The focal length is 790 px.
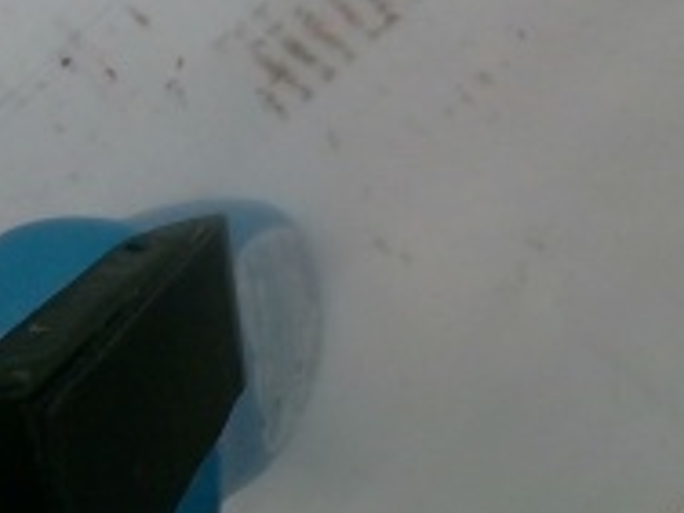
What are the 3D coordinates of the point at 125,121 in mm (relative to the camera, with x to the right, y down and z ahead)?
(-80, -52, 316)

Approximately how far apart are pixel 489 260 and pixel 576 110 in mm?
68

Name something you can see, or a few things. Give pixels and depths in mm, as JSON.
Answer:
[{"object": "bottle", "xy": [271, 292], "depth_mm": 315}]

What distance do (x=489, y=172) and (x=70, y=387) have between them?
0.819 ft

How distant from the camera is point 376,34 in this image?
0.30m

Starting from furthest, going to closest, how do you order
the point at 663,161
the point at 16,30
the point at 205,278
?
the point at 16,30
the point at 663,161
the point at 205,278

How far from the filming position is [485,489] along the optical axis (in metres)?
0.31

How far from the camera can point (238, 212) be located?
0.32 m

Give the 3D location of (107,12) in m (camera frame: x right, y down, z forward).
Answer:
(-0.087, -0.093, 0.314)

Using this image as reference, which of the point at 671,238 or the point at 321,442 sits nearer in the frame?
the point at 671,238

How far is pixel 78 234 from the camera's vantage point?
0.515 feet

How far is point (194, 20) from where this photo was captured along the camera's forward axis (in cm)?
31.1

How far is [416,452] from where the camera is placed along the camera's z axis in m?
0.32

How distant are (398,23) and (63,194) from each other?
0.465 feet

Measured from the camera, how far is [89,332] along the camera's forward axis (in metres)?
0.08

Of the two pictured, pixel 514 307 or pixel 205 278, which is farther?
pixel 514 307

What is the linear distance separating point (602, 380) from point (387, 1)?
0.17 m

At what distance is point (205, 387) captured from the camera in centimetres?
9.7
